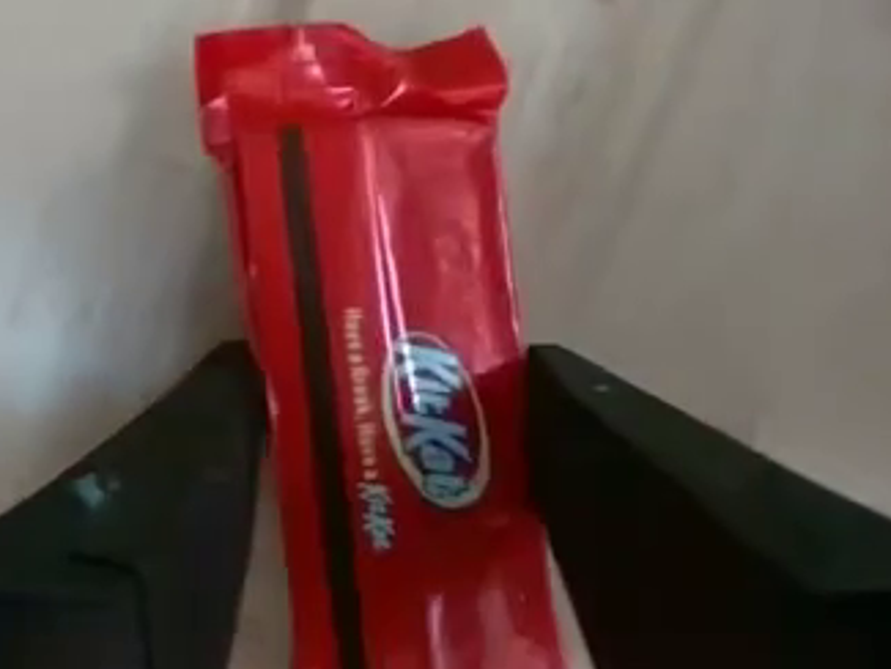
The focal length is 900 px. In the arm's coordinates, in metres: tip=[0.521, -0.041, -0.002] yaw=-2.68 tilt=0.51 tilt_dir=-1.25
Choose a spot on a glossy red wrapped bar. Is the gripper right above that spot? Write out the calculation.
Glossy red wrapped bar: pixel (379, 497)
Going straight down, the gripper lands at: (411, 393)
Gap right in the image ≈ -0.007 m
Gap up in the image ≈ -0.010 m
Image right, in the arm's axes = (cos(yaw), sin(yaw)) = (cos(-2.68), sin(-2.68)) = (-0.895, -0.445)
Image up, in the arm's axes = (-sin(yaw), cos(yaw)) = (0.445, -0.895)
Move = gap right × image right + gap up × image up = -0.007 × (-0.895, -0.445) + (-0.010) × (0.445, -0.895) = (0.002, 0.012) m
New position = tip + move = (0.521, -0.041) + (0.002, 0.012) = (0.523, -0.029) m
Length of the move = √(0.002² + 0.012²) = 0.012 m
Lined up (within 0.02 m)? 0.012 < 0.02, so yes
